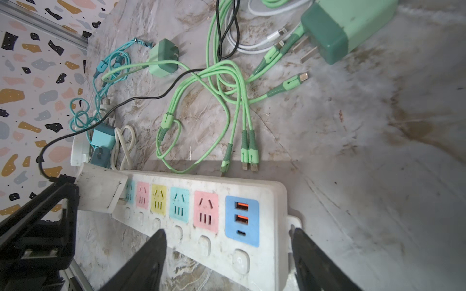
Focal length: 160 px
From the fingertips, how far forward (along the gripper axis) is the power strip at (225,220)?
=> 0.038 m
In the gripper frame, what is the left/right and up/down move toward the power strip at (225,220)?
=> 0.004 m to the left; 0.033 m down
